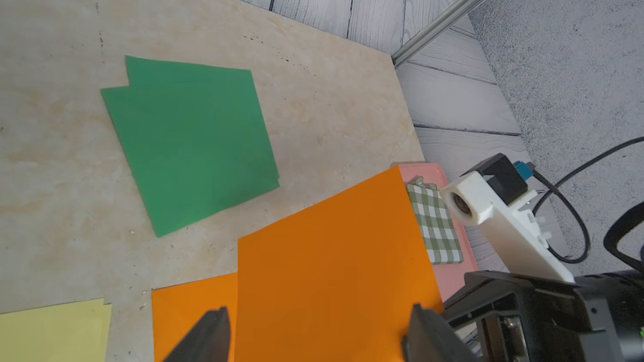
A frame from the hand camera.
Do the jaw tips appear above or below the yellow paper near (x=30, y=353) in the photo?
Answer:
In the photo, the jaw tips are above the yellow paper near (x=30, y=353).
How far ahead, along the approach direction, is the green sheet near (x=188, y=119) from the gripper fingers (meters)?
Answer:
0.325m or so.
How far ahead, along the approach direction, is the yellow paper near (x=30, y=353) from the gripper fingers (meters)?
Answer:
0.088m or so.
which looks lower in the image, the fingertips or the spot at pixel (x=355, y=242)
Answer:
In the image, the fingertips appear lower than the spot at pixel (x=355, y=242).
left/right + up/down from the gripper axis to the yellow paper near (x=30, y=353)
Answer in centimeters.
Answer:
Shift 24.4cm left and 17.3cm down.
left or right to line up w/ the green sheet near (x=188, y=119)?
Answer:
For the green sheet near (x=188, y=119), it's left.
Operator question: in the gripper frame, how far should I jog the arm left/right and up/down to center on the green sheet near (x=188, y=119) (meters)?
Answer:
Move the gripper 0.173m left and 0.063m down.
